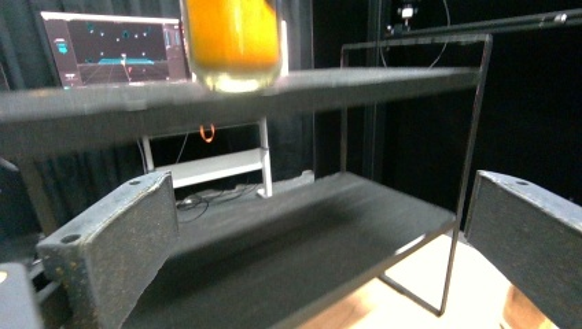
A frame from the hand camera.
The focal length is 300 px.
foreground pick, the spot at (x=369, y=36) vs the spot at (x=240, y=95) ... The spot at (x=240, y=95)
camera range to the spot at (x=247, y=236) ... 30 centimetres
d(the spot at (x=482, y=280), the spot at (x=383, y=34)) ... 120 centimetres
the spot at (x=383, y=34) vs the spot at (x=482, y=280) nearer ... The spot at (x=482, y=280)
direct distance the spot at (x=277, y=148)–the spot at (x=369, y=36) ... 90 centimetres
